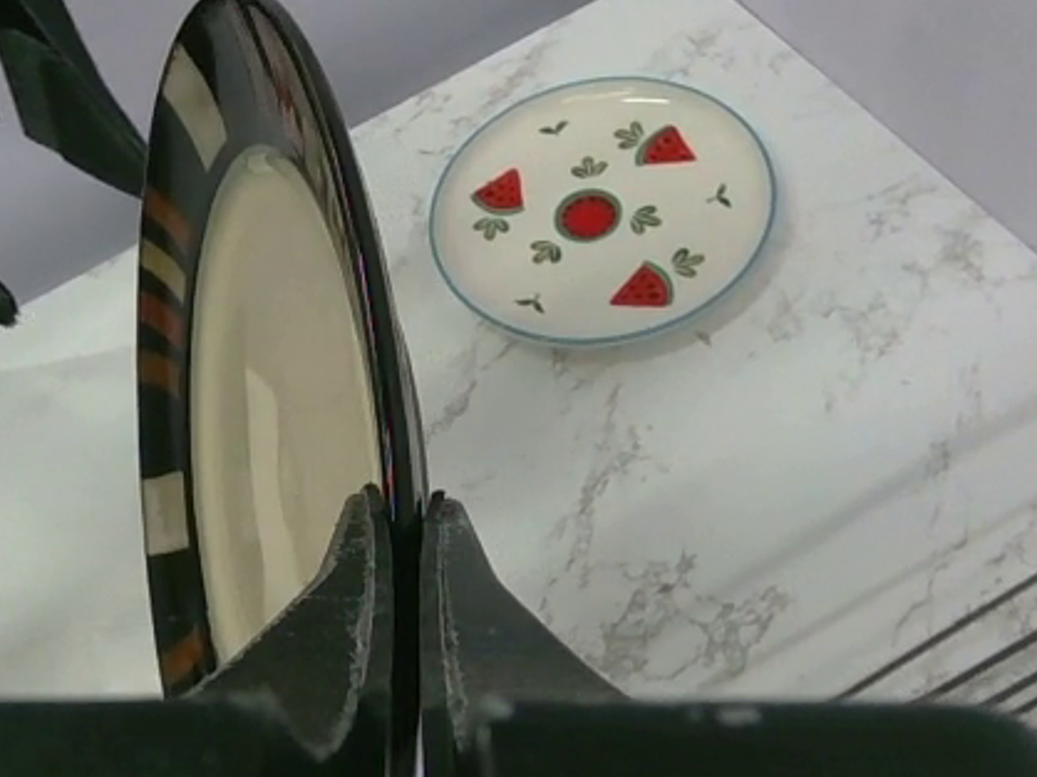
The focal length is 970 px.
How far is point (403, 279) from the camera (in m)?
0.616
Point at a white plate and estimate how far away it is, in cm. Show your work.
Position in the image: (606, 209)
Edges: (432, 248), (769, 174)
Size in pixels = sqrt((769 - 432)**2 + (248 - 174)**2) = 345 px
Physical size ~ 20.6 cm
Depth = focal length * physical size / size in pixels = 970 * 20.6 / 345 = 57.9 cm
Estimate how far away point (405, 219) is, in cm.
64.1
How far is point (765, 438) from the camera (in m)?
0.501
